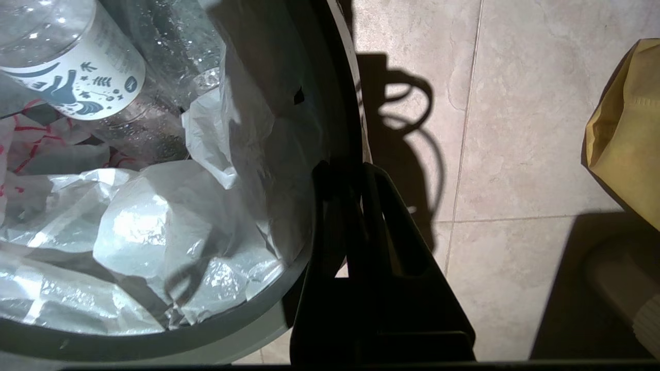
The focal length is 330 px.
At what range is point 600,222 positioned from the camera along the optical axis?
1.569ft

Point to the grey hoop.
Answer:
(330, 67)

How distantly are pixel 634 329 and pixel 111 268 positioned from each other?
0.59 meters

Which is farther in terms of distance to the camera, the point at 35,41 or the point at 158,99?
the point at 158,99

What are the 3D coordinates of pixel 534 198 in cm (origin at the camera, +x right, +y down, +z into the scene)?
(28.5, 1.5, 45.7)

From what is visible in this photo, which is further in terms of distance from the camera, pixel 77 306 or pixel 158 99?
pixel 158 99

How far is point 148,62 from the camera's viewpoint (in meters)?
0.20

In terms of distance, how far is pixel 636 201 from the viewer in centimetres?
39.0

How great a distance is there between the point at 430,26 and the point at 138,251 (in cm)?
34.8

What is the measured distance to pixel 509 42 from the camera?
366mm

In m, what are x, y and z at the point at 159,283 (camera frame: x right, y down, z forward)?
(-0.091, 0.051, 0.174)

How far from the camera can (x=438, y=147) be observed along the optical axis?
1.384 ft

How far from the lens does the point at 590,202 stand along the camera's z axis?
1.518 feet

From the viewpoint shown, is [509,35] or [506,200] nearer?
[509,35]

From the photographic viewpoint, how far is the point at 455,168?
0.44 m

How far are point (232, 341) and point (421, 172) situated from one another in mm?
336

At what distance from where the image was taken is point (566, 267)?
1.686 ft

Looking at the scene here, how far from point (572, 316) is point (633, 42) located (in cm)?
43.7
